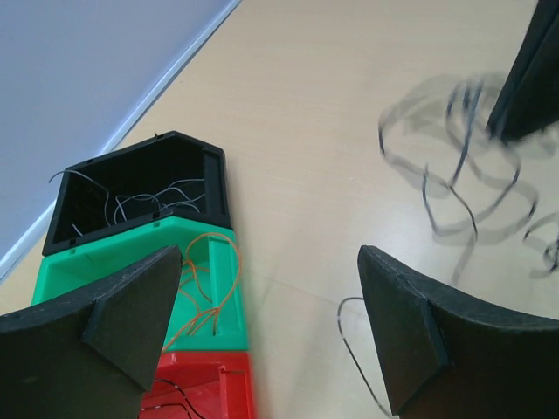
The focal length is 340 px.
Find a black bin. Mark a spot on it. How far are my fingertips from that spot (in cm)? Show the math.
Where the fingertips would meet: at (268, 251), depth ≈ 14.9 cm
Black bin: at (109, 194), depth ≈ 41.3 cm
Forward = object depth - fingertip depth = 41.3 - 14.9 = 26.4 cm
Right of the fingertips ≈ -20.4 cm
Down from the fingertips ≈ -4.1 cm
Distance = √(forward² + right² + down²) = √(26.4² + (-20.4)² + (-4.1)²) = 33.6 cm
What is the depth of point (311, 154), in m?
0.417
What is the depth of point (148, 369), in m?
0.115
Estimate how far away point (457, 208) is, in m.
0.331
